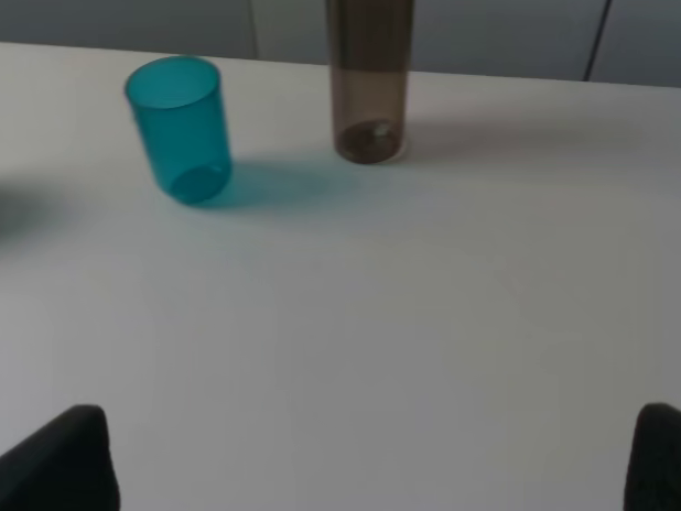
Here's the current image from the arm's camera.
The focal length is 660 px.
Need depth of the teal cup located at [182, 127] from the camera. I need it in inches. 19.2 inches.
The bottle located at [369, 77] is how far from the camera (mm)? 512 millimeters.
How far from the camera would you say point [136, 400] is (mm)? 426 millimeters.
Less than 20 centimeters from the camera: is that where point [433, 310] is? No.
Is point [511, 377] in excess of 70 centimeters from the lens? No.
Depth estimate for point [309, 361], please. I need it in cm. 44.1 centimeters.
